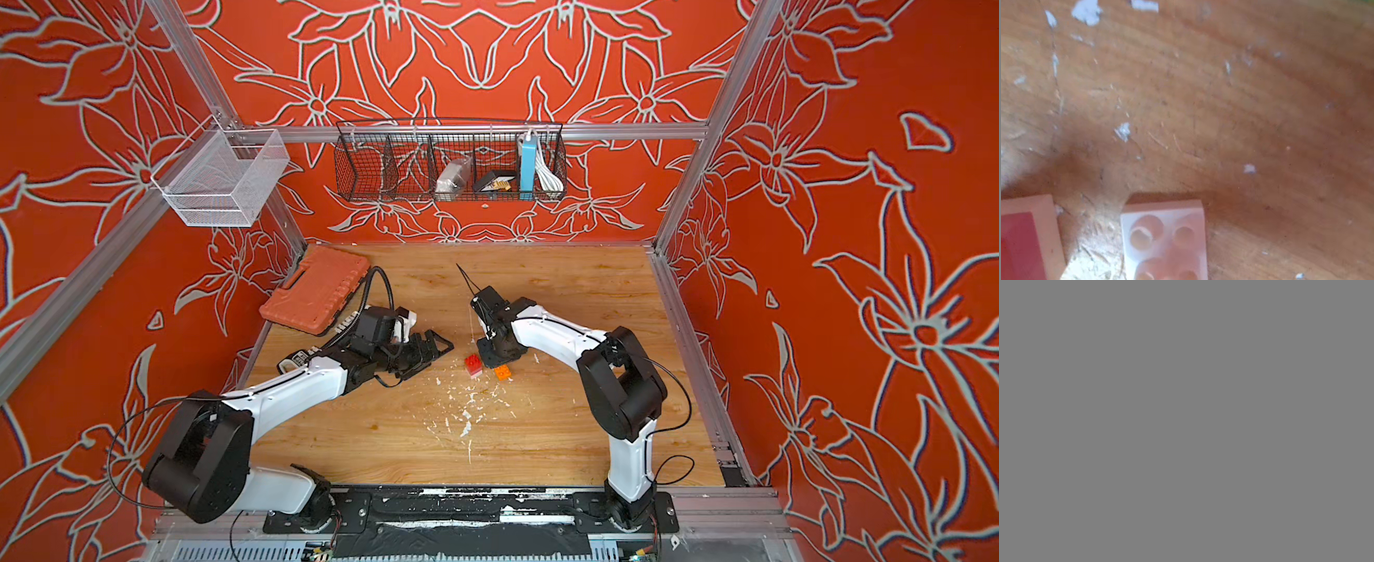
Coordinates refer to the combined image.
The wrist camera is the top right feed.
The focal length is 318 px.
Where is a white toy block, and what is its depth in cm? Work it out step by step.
Position in the image: (1164, 250)
Edges: (1123, 249), (1205, 244)
Size in pixels = sqrt((1205 - 1123)**2 + (249 - 244)**2) = 82 px
Physical size ~ 3.2 cm
Depth = focal length * physical size / size in pixels = 318 * 3.2 / 82 = 12.4 cm
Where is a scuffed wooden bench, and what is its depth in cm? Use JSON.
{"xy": [1342, 179], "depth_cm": 12.2}
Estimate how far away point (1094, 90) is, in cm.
12.3
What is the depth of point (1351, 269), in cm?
12.8
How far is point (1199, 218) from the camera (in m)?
0.12
